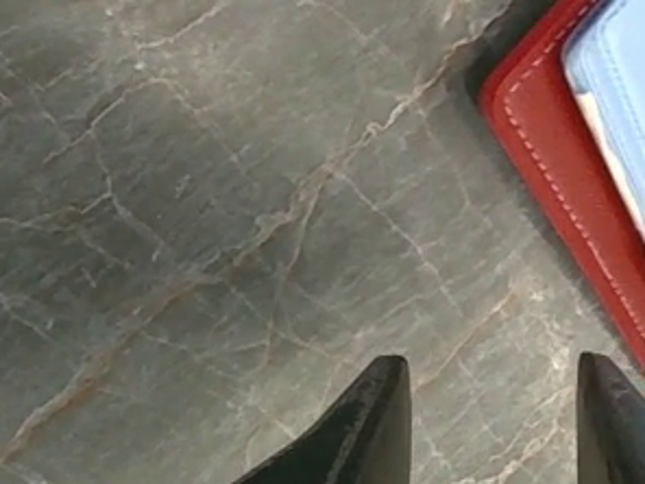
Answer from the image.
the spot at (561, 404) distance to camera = 0.197 m
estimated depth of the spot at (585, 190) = 0.165 m
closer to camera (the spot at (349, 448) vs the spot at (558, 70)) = The spot at (349, 448)
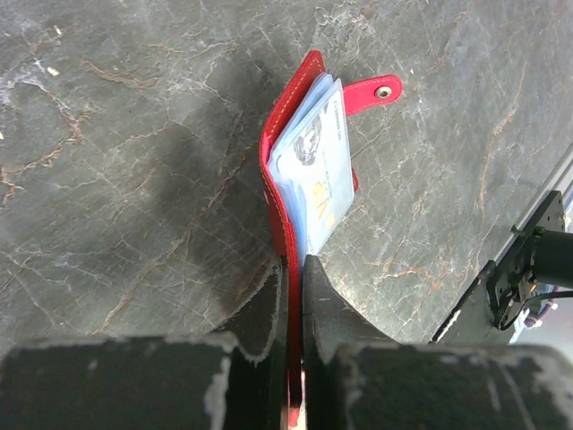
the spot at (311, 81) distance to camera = 0.185 m
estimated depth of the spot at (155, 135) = 0.179 m
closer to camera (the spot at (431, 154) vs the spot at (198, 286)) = The spot at (198, 286)
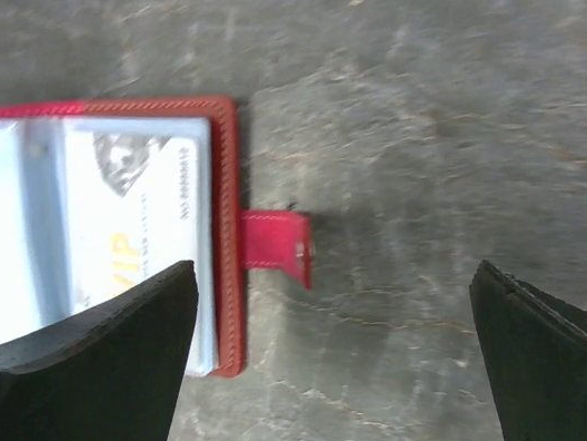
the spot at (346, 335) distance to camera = 0.172 m
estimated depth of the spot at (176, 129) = 0.172 m
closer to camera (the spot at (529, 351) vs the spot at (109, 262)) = The spot at (529, 351)
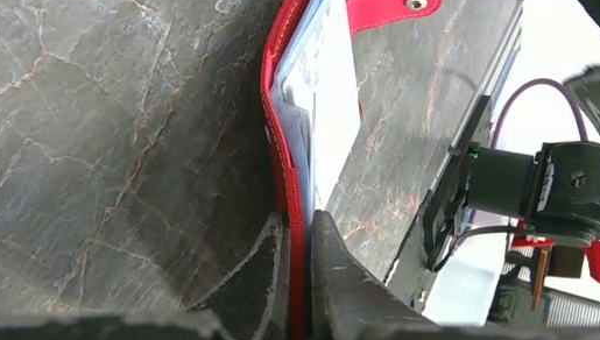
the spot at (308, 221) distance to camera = 0.129 m
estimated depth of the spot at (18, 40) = 0.109 m
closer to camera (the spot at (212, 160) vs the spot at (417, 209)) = The spot at (212, 160)
